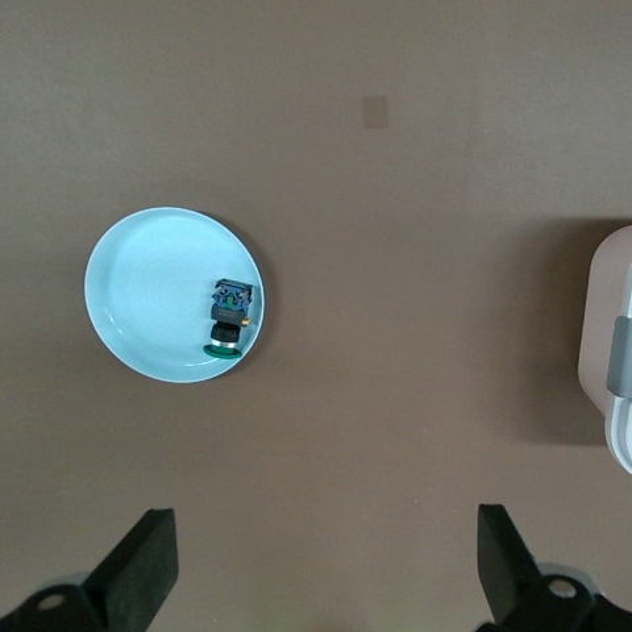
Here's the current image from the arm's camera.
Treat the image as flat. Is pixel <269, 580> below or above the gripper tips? Below
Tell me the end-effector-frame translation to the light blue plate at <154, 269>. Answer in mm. 208 left; 85 up; 378 forward
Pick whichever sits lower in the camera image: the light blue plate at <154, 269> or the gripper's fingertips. The gripper's fingertips
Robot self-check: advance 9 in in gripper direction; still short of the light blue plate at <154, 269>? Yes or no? Yes
